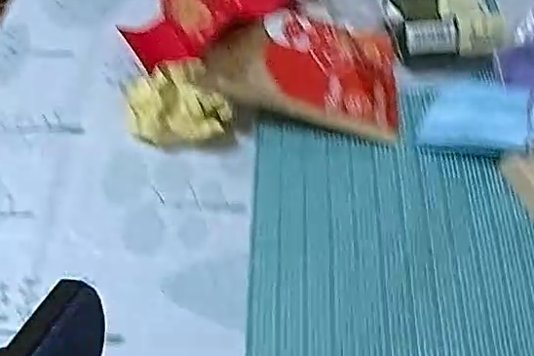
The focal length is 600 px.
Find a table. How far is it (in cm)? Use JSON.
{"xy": [345, 319], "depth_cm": 36.2}
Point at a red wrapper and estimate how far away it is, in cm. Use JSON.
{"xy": [209, 21], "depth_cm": 46.1}
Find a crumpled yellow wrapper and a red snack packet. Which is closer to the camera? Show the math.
Crumpled yellow wrapper: pixel (174, 109), depth ~ 41.3 cm
Red snack packet: pixel (335, 75), depth ~ 46.2 cm
Comparison: 41.3 < 46.2
Closer to the camera: crumpled yellow wrapper
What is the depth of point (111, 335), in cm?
33.2
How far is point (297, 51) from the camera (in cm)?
46.0
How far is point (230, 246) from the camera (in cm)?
38.4
